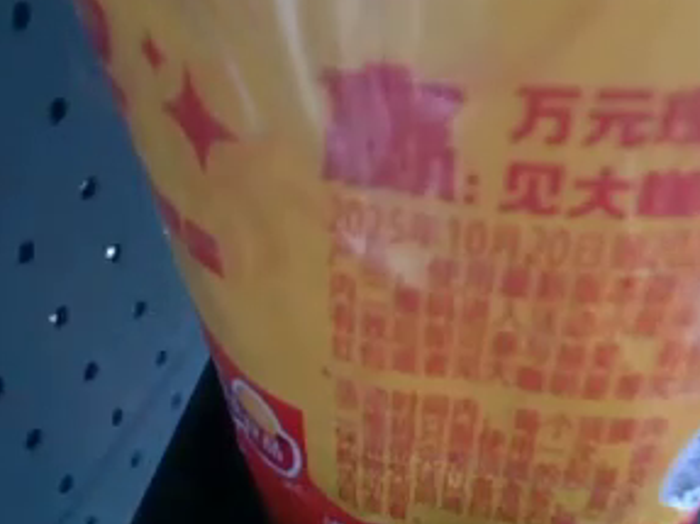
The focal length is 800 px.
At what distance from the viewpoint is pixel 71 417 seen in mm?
223

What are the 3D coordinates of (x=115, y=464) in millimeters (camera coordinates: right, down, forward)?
(-74, 64, 250)

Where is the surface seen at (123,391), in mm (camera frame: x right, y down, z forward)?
(-70, 40, 243)

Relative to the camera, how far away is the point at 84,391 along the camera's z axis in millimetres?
224

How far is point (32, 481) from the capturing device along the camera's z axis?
0.214 m

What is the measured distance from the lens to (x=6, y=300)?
0.610ft

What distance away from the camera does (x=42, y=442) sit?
213 millimetres

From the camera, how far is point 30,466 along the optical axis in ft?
0.691

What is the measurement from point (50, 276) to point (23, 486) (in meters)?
0.059

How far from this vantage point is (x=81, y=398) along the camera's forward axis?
0.734 feet

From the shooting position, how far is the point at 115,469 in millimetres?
251

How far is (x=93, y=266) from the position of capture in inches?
8.42

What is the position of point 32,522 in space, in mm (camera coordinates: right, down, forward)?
(-89, 73, 218)
